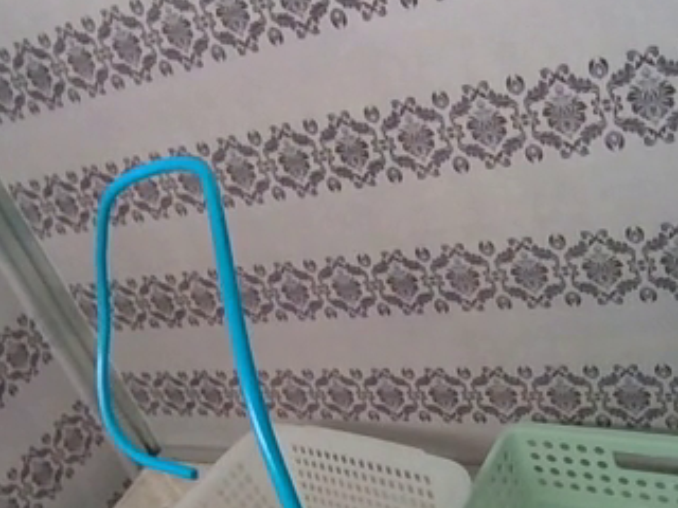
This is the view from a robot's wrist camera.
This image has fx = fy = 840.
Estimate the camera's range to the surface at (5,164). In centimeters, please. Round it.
90 cm.
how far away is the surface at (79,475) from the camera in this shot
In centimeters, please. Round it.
101 cm.
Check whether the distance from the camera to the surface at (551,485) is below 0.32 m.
Nope.
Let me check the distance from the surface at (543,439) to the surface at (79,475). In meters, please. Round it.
0.59 m.
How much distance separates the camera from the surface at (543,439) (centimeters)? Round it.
71 cm.
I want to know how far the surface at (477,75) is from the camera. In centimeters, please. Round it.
63 cm.
